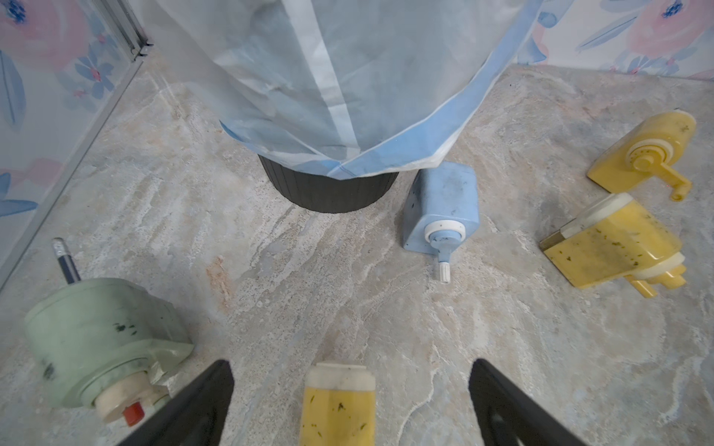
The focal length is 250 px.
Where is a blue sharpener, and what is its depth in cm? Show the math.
Location: (445, 205)
Edge pixels: (420, 252), (466, 165)
Size in the image = sqrt((466 - 420)^2 + (252 - 165)^2) = 98 px
Physical size ≈ 9.5 cm
Distance = focal length * physical size / size in the image = 250 * 9.5 / 98 = 24.2 cm
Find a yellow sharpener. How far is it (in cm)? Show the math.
Location: (337, 405)
Edge pixels: (302, 403), (375, 406)
Size in the image = sqrt((375 - 302)^2 + (406 - 403)^2) = 73 px
Physical size ≈ 4.5 cm
Distance = focal length * physical size / size in the image = 250 * 4.5 / 73 = 15.4 cm
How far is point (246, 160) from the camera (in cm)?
32.7
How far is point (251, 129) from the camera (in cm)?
18.3
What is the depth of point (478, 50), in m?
0.118
